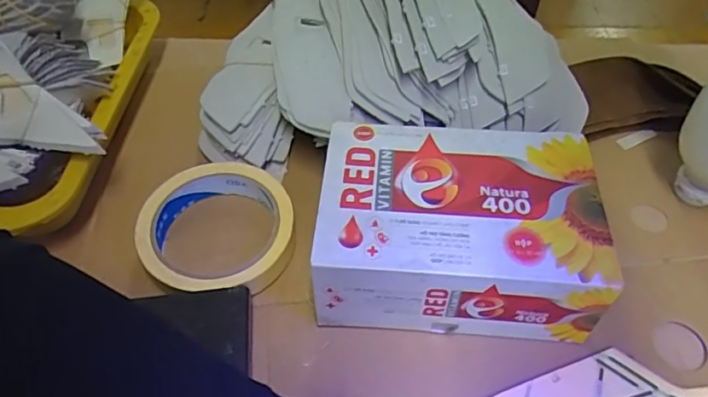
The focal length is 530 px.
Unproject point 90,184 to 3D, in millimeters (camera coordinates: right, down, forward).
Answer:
(-178, -10, 359)

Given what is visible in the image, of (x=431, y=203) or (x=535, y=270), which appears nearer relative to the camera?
(x=535, y=270)

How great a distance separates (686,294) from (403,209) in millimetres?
191

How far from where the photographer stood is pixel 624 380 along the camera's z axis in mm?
294

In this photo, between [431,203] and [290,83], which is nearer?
[431,203]

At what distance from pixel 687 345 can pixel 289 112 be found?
0.283 meters

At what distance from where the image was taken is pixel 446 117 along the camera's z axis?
0.361 m

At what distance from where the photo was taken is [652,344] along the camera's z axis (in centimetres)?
30.8

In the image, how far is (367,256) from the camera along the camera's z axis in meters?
0.275

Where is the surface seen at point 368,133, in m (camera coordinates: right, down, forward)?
(0.009, -0.040, 0.328)

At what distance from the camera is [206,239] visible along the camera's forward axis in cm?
35.4

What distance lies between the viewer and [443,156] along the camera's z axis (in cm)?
31.5

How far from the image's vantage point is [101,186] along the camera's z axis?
37.1cm

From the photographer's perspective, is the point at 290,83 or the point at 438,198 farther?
the point at 290,83

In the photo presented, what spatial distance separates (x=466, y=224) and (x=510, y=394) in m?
0.096

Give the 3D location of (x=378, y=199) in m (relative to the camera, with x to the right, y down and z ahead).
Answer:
(0.014, 0.001, 0.297)

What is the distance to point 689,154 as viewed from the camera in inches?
14.11

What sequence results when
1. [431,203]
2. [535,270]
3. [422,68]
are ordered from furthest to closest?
[422,68]
[431,203]
[535,270]

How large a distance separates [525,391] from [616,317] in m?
0.075

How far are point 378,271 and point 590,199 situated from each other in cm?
12.6

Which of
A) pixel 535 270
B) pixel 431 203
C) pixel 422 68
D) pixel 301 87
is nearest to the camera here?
pixel 535 270

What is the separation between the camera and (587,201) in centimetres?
29.3
